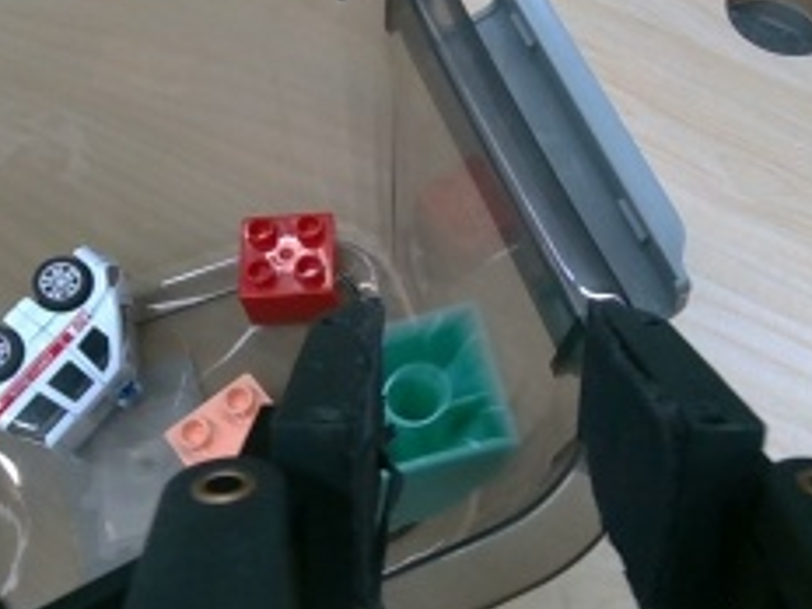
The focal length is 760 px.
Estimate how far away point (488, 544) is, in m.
0.116
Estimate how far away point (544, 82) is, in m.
0.167
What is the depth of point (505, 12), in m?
0.185
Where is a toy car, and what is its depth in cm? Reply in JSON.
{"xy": [43, 351], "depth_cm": 22.2}
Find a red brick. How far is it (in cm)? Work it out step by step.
Location: (288, 264)
Edges: (288, 215), (288, 323)
Apparent span = 323 - 215 = 108 px
True span ≈ 3.7 cm
Distance = focal length × true span / apparent span = 760 × 3.7 / 108 = 26.0 cm
